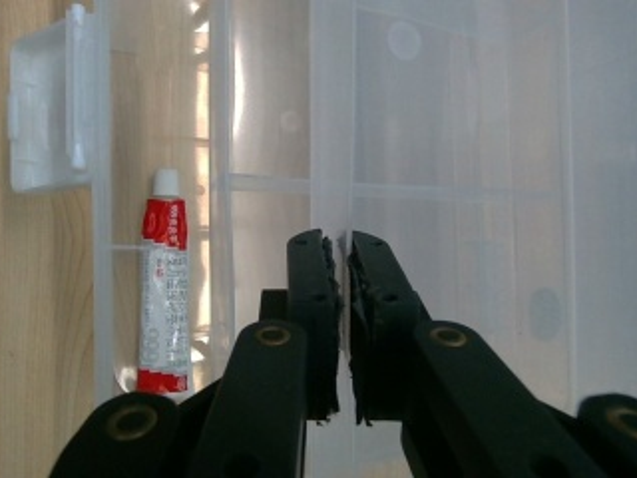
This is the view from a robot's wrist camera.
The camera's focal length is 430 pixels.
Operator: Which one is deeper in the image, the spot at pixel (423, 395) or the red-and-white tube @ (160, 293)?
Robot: the red-and-white tube @ (160, 293)
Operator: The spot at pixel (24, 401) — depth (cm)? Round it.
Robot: 22 cm
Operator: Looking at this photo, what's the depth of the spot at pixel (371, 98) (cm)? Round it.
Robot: 20 cm
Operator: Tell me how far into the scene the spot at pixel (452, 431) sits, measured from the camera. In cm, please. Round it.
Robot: 6 cm
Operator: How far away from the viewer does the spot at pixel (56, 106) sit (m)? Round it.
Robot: 0.18 m
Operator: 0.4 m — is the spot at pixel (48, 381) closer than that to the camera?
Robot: yes
